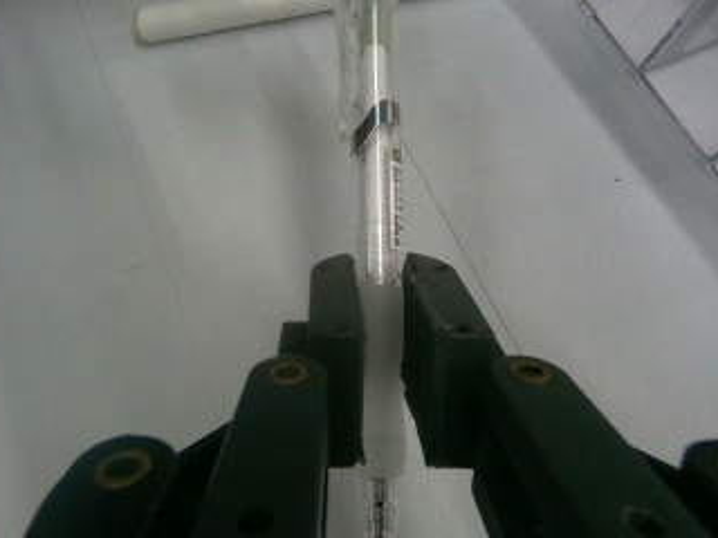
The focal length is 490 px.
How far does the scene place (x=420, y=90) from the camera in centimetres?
18.0

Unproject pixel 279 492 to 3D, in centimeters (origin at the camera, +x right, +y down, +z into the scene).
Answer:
(-0.8, 2.2, 4.8)

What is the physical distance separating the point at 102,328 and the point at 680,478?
15.1cm

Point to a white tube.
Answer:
(232, 21)

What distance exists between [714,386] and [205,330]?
0.514ft

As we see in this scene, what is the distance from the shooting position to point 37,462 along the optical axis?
0.138 m

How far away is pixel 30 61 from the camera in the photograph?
179 mm

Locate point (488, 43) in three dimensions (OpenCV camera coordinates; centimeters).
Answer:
(4.9, -8.6, 18.7)

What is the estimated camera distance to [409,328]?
8.7 centimetres

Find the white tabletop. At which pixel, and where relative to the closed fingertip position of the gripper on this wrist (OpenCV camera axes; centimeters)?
(30, 225), offset (-11.5, -2.1, 4.7)

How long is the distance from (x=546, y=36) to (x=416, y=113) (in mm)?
62

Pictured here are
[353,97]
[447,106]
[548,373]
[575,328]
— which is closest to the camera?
[548,373]

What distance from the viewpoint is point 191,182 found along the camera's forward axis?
167mm

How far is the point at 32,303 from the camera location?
5.98 inches

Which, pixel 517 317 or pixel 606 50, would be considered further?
pixel 606 50

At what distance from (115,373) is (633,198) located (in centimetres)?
17.9

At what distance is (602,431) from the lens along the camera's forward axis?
0.192ft

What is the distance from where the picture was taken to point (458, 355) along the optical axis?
72 mm

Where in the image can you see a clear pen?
(378,178)

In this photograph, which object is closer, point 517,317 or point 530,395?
point 530,395
